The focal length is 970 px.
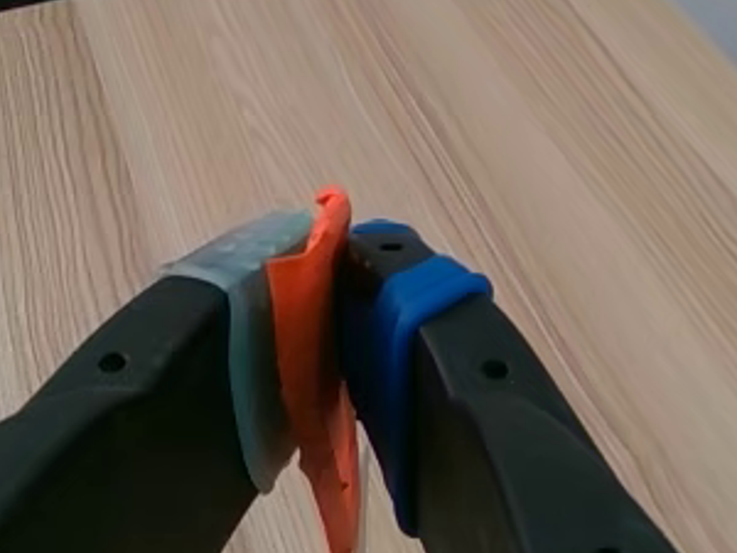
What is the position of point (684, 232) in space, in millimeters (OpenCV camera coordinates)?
(180, -25, 539)

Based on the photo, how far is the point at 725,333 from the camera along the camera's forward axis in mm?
498

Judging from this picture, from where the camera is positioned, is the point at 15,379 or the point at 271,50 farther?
the point at 271,50

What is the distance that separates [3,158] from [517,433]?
0.560m

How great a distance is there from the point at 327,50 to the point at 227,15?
7.9 centimetres

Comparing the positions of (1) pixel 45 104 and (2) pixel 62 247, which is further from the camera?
(1) pixel 45 104

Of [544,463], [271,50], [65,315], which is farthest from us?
[271,50]

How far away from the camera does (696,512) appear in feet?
1.438

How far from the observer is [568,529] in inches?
2.71

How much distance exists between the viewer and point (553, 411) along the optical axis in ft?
0.273

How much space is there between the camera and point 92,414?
0.083m

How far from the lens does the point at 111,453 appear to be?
0.273ft

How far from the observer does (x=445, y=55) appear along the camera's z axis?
635mm

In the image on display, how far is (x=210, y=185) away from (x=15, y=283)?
0.119 meters

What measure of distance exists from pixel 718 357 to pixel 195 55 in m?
0.380

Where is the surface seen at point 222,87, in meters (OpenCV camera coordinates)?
(-0.093, -0.121, 0.618)

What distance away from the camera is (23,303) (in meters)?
0.519

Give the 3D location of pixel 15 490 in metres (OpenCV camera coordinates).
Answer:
(-0.026, 0.016, 0.073)

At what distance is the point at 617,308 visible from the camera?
1.668ft

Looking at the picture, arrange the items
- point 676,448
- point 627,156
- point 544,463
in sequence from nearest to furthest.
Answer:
1. point 544,463
2. point 676,448
3. point 627,156

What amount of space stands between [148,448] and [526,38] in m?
0.597

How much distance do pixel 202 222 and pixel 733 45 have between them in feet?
2.288

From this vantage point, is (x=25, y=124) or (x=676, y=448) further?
(x=25, y=124)
